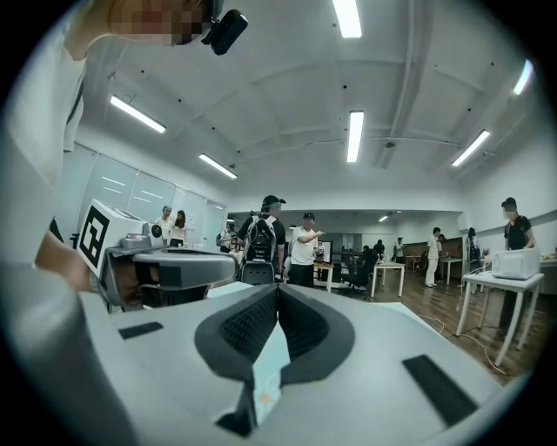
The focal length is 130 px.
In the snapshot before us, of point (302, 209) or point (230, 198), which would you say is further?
point (230, 198)

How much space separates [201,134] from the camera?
2632 mm

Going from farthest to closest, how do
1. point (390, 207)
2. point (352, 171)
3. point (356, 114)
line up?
point (352, 171)
point (390, 207)
point (356, 114)

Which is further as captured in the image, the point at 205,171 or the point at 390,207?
the point at 205,171

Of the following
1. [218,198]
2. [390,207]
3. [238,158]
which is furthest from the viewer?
[218,198]

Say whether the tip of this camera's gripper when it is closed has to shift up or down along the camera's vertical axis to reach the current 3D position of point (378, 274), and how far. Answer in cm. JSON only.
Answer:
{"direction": "down", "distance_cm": 182.4}

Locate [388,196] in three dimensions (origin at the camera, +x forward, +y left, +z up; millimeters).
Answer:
(2779, -2862, 648)

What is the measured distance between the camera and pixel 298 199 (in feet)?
12.401

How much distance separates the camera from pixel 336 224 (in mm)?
5482

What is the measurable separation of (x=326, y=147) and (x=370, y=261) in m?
2.897

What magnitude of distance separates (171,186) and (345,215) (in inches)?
248.31

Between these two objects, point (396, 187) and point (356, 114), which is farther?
point (396, 187)

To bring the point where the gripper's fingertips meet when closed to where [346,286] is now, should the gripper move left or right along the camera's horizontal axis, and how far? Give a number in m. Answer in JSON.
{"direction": "right", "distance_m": 1.622}

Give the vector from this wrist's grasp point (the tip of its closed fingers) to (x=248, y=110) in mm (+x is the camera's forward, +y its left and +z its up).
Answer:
(2082, 601, 2341)

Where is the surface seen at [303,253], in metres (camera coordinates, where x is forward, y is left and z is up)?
(1.932, -0.381, -0.478)

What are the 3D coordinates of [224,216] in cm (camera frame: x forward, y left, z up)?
(454.5, 195.1, 18.0)

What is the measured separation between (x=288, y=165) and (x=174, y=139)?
335.5 cm

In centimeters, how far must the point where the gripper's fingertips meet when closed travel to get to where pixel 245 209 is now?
444.7

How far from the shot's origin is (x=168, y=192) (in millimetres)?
2742

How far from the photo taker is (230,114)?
2.250 meters

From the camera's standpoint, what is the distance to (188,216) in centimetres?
329.4

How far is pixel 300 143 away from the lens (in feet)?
9.972

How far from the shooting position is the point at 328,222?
18.515 feet

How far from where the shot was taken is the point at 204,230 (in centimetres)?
386.8

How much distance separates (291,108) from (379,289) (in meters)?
4.504

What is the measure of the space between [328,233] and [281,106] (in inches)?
195.32

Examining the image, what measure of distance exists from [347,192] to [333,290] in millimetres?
2525
